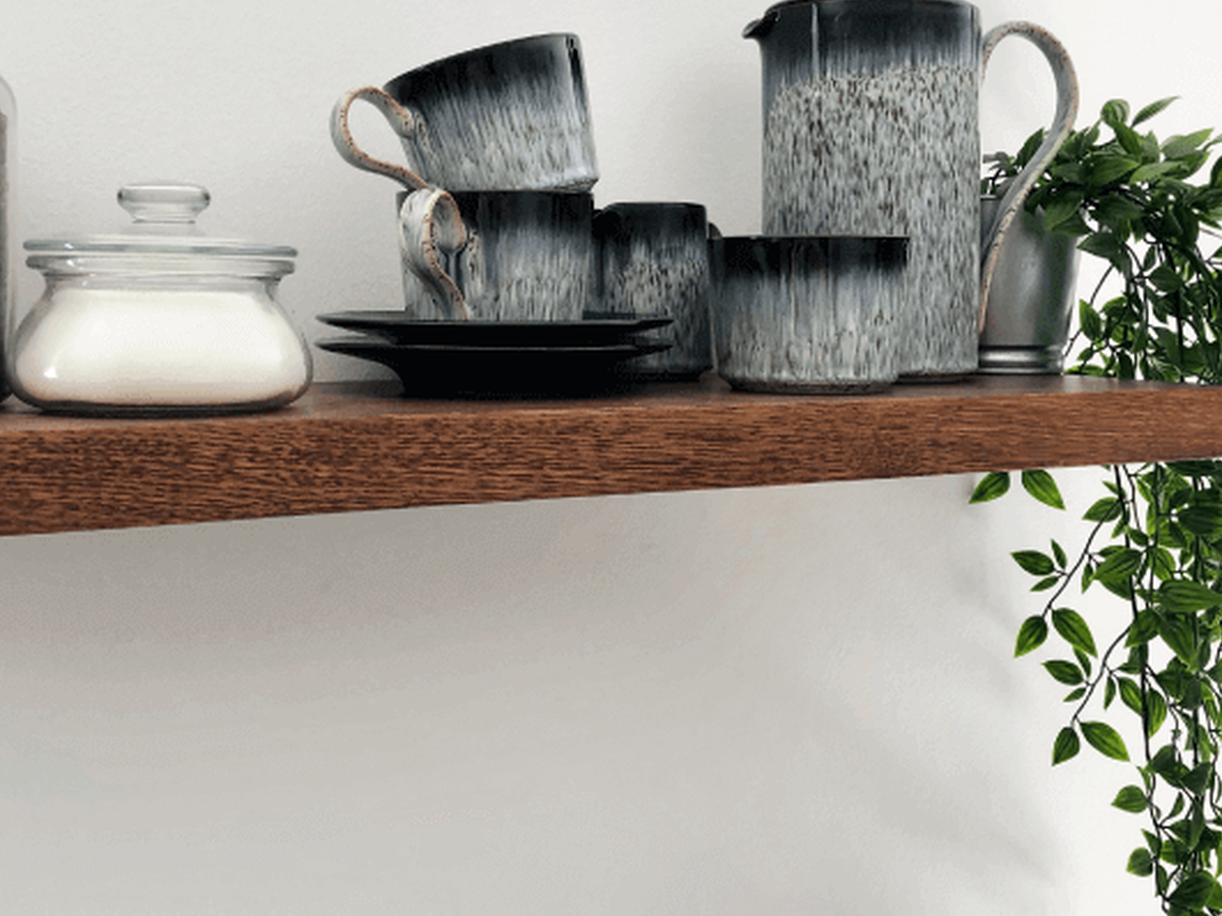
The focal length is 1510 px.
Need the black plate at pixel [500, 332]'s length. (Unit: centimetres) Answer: 16.2 centimetres
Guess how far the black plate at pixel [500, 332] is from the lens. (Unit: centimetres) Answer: 69.3 centimetres
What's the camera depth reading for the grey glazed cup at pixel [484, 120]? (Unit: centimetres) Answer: 74.9 centimetres
